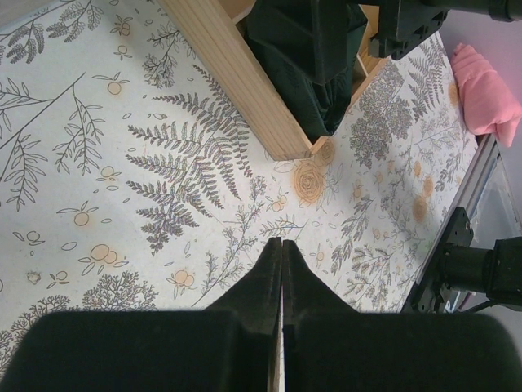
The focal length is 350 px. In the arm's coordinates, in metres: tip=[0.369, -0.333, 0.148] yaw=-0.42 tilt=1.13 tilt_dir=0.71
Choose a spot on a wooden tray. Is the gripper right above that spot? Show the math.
Wooden tray: pixel (206, 20)
Where the gripper would land: (157, 236)
Offset right in the image: about 0.010 m
Offset up in the image: about 0.146 m
Image right, in the arm's axes = (cos(yaw), sin(yaw)) = (cos(-0.42), sin(-0.42)) = (0.913, -0.408)
Image up, in the arm's axes = (-sin(yaw), cos(yaw)) = (0.408, 0.913)
Move = offset right * image right + offset up * image up = 0.010 * (0.913, -0.408) + 0.146 * (0.408, 0.913) = (0.069, 0.129) m
Goal = tip + move = (0.369, -0.333) + (0.069, 0.129) = (0.438, -0.204) m
Length of the move = sqrt(0.069^2 + 0.129^2) = 0.146 m
Lined up (within 0.02 m)? 0.146 >= 0.02, so no
